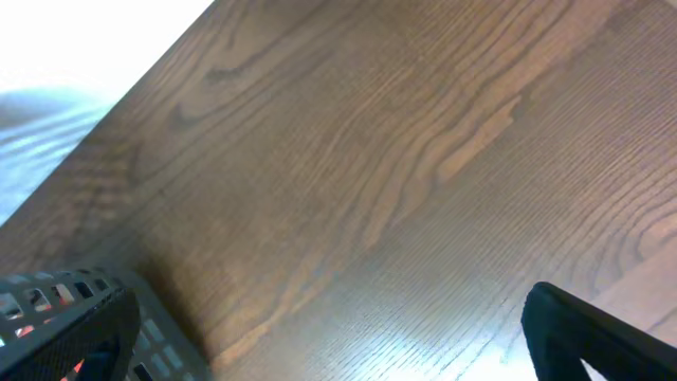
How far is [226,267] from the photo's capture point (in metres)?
0.413

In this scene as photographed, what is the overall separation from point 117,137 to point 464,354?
0.495 metres

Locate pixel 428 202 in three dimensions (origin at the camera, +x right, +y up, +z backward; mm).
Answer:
(101, -15, -369)

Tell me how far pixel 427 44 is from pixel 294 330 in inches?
13.93

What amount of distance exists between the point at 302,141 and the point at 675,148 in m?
0.372

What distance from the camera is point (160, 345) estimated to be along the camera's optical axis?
36.7cm

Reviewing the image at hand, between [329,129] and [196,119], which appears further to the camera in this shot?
[196,119]

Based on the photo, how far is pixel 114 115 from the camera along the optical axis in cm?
45.1

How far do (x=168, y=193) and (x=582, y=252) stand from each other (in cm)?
46.9

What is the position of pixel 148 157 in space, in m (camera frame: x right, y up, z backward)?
(-0.240, 0.041, -0.438)

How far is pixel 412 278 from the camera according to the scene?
0.370 metres

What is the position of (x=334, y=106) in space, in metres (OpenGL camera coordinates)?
(-0.001, 0.094, -0.393)

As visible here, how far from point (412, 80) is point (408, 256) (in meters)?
0.192

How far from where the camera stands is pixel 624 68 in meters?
0.337

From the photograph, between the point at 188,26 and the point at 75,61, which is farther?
the point at 188,26

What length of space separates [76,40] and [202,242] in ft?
0.823

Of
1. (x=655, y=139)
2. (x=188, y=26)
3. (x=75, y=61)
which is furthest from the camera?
(x=188, y=26)

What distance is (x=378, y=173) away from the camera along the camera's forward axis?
15.00 inches

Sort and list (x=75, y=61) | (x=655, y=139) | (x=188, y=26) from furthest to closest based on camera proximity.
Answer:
(x=188, y=26), (x=75, y=61), (x=655, y=139)

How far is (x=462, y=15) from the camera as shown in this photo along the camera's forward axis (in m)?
0.368

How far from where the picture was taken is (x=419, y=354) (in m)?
0.366

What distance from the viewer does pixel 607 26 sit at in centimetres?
34.1
